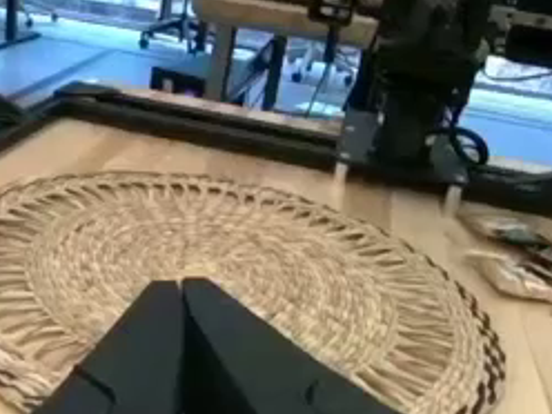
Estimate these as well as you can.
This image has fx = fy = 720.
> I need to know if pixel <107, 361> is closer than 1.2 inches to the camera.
No
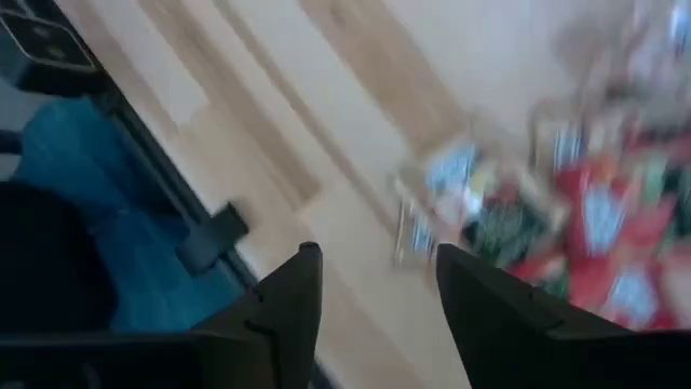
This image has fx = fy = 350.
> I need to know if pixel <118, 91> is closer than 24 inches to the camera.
Yes
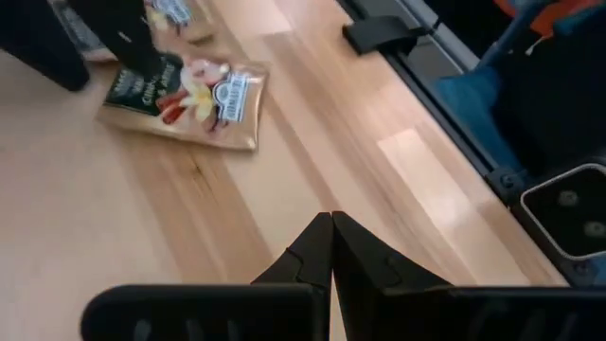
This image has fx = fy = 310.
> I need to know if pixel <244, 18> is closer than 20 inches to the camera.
Yes
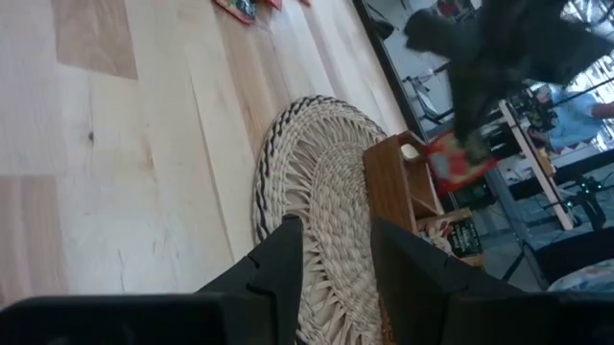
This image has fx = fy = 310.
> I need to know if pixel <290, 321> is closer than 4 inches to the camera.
Yes
